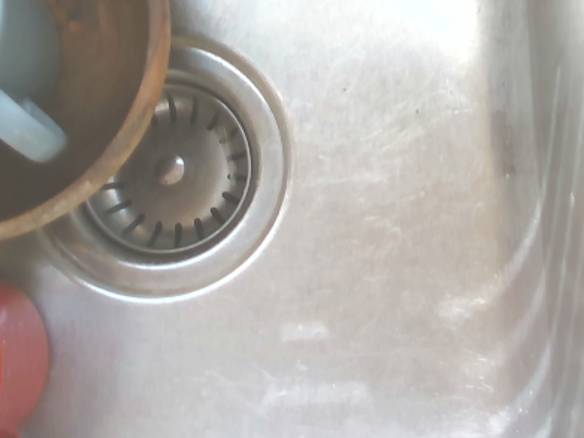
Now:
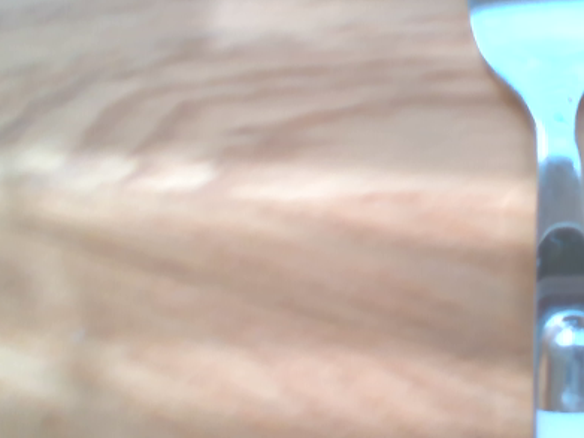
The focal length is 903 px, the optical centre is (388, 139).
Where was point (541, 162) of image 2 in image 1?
out of view
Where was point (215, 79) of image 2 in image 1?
out of view
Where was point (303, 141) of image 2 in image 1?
out of view
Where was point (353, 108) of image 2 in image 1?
out of view
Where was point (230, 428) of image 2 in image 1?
out of view
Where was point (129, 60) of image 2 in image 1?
out of view
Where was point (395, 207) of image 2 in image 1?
out of view
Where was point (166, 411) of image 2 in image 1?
out of view
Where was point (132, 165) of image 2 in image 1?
out of view
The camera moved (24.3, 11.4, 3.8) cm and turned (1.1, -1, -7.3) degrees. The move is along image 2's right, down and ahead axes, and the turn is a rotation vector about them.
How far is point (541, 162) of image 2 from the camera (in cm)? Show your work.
Same point in image 1: out of view, so can't triangulate
Depth ≈ 14.5 cm
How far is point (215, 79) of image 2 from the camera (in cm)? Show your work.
Same point in image 1: out of view, so can't triangulate
Depth ≈ 15.2 cm
